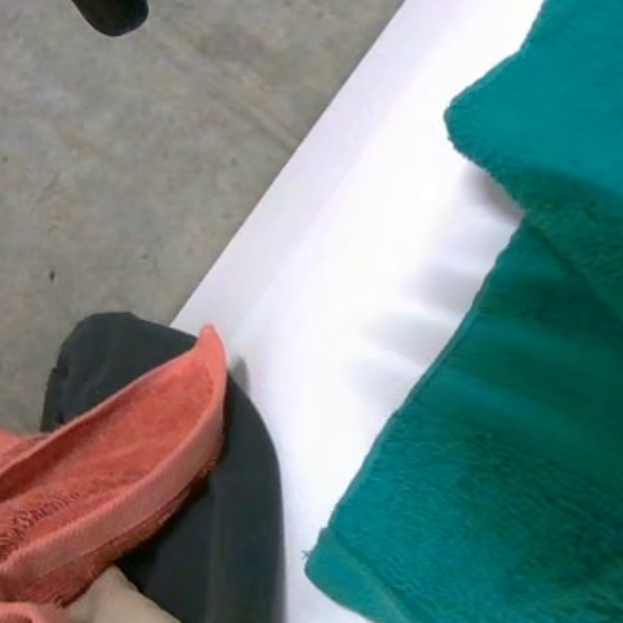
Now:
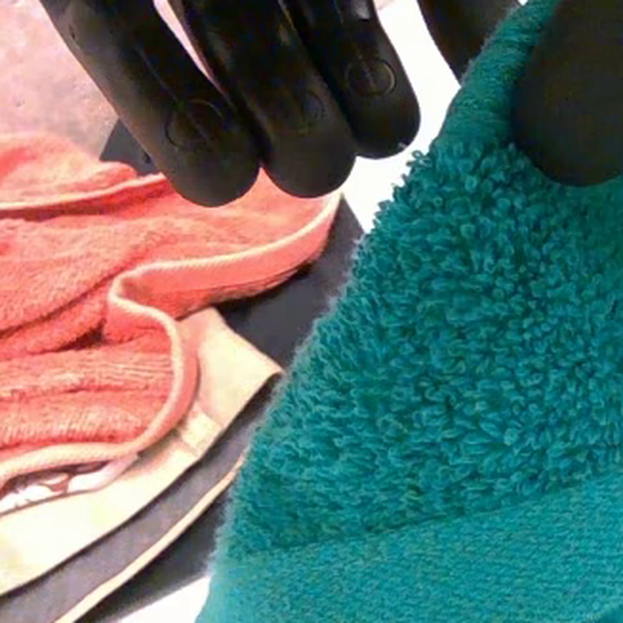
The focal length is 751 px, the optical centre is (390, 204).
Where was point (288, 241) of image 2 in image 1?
[169, 461]
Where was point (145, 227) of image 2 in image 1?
[12, 508]
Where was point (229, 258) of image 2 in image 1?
[105, 507]
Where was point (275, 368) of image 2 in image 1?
[166, 621]
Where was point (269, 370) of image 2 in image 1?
out of view
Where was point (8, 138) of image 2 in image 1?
out of view
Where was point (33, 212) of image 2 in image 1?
out of view
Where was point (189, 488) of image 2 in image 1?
out of view
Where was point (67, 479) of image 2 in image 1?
out of view
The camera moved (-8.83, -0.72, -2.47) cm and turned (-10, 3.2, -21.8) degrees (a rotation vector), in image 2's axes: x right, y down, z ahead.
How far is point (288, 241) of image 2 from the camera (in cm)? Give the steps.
In image 1: (169, 461)
Lens distortion: small
Without the rotation = (169, 461) rotated by (10, -3.2, 21.8) degrees = (77, 223)
Parallax in x = 77 - 288 = -211 px
Pixels from centre = 77 - 390 = -313 px
Depth = (focal length · move right - pixels from centre · move ahead) / parallax = (751 · (-8.83) - (-313) · (-2.47)) / (-211) = (-6631.33 - 773.11) / (-211) = -7404.44 / (-211) = 35.1 cm
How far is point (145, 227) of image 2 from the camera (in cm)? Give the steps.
In image 1: (12, 508)
Lens distortion: small
Without the rotation = (12, 508) rotated by (10, -3.2, 21.8) degrees = (-88, 209)
Parallax in x = -88 - 145 = -233 px
Pixels from centre = -88 - 390 = -478 px
Depth = (focal length · move right - pixels from centre · move ahead) / parallax = (751 · (-8.83) - (-478) · (-2.47)) / (-233) = (-6631.33 - 1180.66) / (-233) = -7811.99 / (-233) = 33.5 cm
